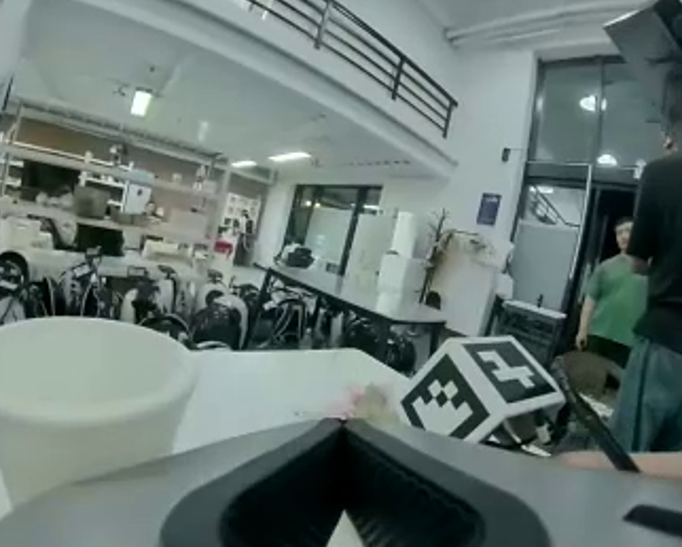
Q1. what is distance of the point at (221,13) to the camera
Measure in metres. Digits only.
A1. 2.10

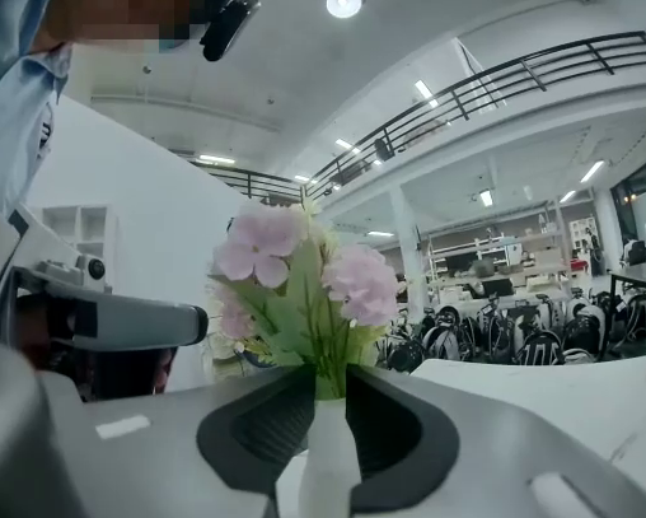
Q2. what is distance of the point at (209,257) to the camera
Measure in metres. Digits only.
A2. 1.88

